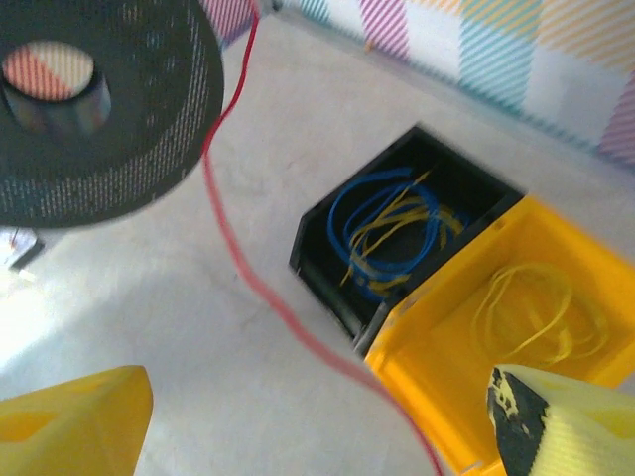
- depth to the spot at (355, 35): 59.7cm.
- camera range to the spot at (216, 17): 69.7cm.
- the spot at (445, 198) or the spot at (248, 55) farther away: The spot at (248, 55).
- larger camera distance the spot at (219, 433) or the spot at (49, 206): The spot at (219, 433).
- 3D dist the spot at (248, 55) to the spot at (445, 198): 43.6cm.
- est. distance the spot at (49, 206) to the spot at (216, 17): 58.3cm.
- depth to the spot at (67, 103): 22.8cm.
